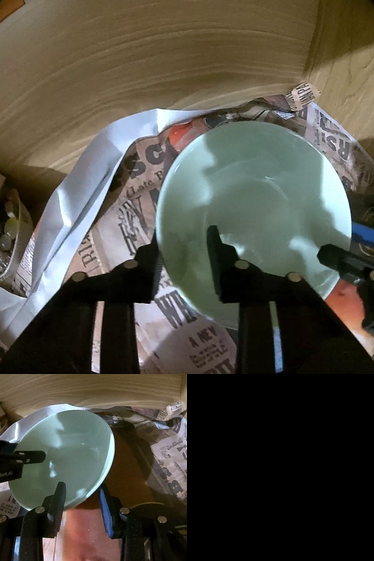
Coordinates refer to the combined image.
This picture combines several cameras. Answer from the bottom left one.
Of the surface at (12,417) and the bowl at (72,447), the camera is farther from the surface at (12,417).
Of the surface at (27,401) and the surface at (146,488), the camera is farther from the surface at (27,401).
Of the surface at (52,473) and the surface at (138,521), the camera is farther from the surface at (52,473).
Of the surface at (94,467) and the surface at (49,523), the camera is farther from the surface at (94,467).
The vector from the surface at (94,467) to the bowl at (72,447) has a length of 0.051m.
